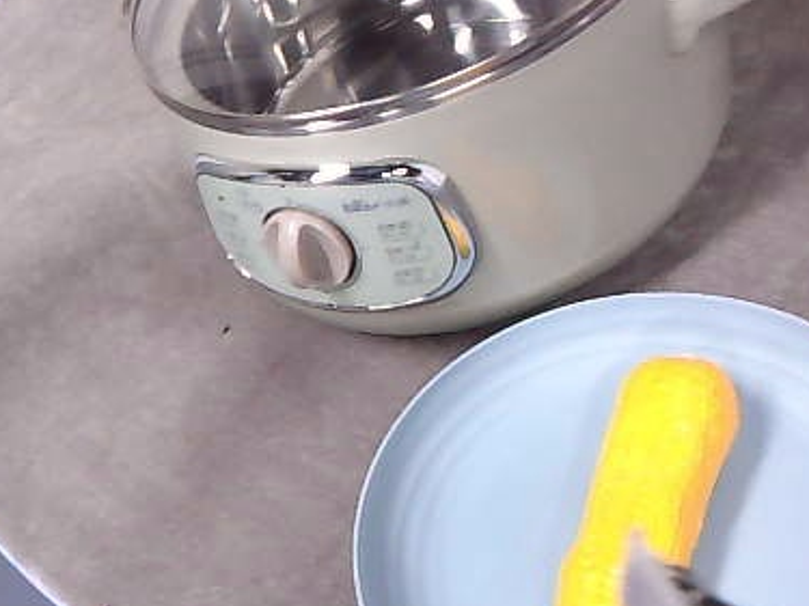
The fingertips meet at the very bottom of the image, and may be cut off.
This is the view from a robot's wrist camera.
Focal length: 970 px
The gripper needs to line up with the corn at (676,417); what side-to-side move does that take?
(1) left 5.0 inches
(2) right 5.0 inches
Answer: (2) right 5.0 inches
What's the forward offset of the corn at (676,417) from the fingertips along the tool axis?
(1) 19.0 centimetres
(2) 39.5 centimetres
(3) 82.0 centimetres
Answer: (1) 19.0 centimetres
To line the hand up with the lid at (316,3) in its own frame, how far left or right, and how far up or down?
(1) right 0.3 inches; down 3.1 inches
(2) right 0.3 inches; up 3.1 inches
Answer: (2) right 0.3 inches; up 3.1 inches
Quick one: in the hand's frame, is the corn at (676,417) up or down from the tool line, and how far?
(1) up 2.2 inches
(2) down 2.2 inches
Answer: (2) down 2.2 inches
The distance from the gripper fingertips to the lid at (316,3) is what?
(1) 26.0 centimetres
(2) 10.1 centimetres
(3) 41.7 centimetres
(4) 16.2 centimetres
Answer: (3) 41.7 centimetres
